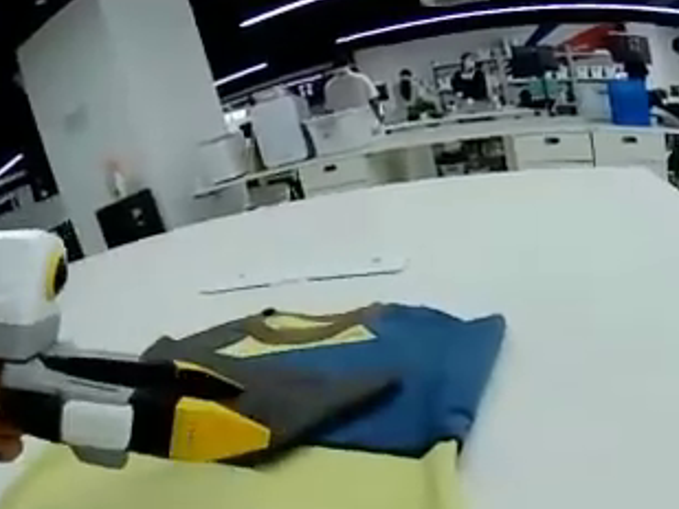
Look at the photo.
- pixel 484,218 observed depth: 651 millimetres
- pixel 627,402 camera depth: 236 millimetres
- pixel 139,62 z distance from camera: 2979 millimetres
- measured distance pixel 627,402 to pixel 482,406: 95 millimetres
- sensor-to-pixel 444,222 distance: 665 millimetres
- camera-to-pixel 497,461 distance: 221 millimetres
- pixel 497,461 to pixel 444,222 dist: 475 millimetres
